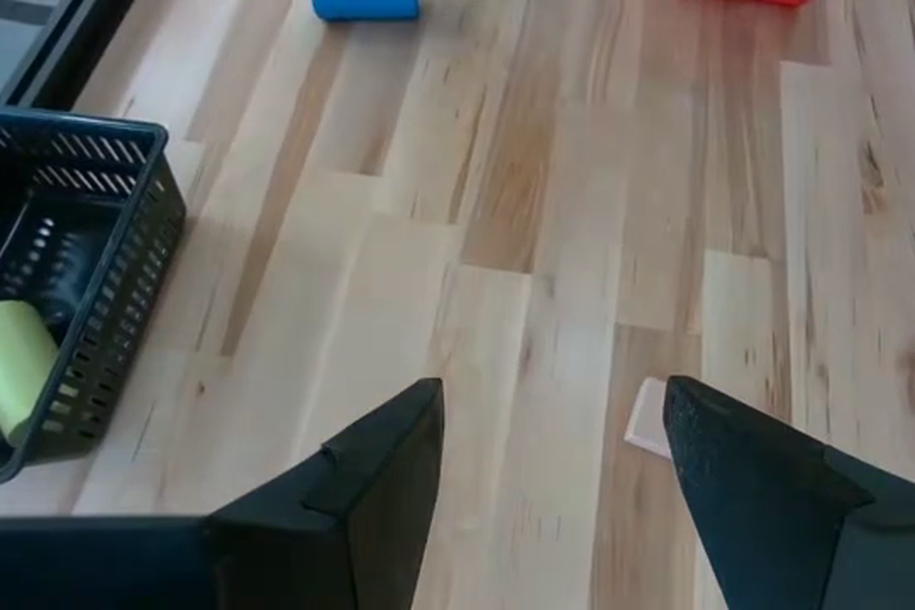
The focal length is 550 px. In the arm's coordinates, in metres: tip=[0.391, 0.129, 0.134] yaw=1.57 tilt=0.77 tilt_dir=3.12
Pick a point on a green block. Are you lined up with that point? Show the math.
Green block: pixel (9, 363)
Where the gripper would land if lowered straight down: (531, 487)
Error right in the picture ~ -0.223 m
Error up in the picture ~ 0.046 m
Picture right, in the arm's axes = (cos(yaw), sin(yaw)) = (cos(1.57), sin(1.57)) = (0.001, 1.000)
Picture up, in the arm's axes = (-sin(yaw), cos(yaw)) = (-1.000, 0.001)
Move = error right * picture right + error up * picture up = -0.223 * (0.001, 1.000) + 0.046 * (-1.000, 0.001) = (-0.046, -0.223) m
Goal = tip + move = (0.391, 0.129) + (-0.046, -0.223) = (0.345, -0.094) m
Distance to move = sqrt((-0.046)**2 + (-0.223)**2) = 0.228 m
Lined up (within 0.02 m)? 0.228 >= 0.02, so no
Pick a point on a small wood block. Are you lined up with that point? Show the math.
Small wood block: pixel (648, 417)
Where the gripper would land if lowered straight down: (531, 487)
Error right in the picture ~ 0.055 m
Error up in the picture ~ 0.031 m
Picture right, in the arm's axes = (cos(yaw), sin(yaw)) = (cos(1.57), sin(1.57)) = (0.001, 1.000)
Picture up, in the arm's axes = (-sin(yaw), cos(yaw)) = (-1.000, 0.001)
Move = error right * picture right + error up * picture up = 0.055 * (0.001, 1.000) + 0.031 * (-1.000, 0.001) = (-0.031, 0.055) m
Goal = tip + move = (0.391, 0.129) + (-0.031, 0.055) = (0.360, 0.184) m
Distance to move = sqrt((-0.031)**2 + 0.055**2) = 0.063 m
Lined up (within 0.02 m)? 0.063 >= 0.02, so no
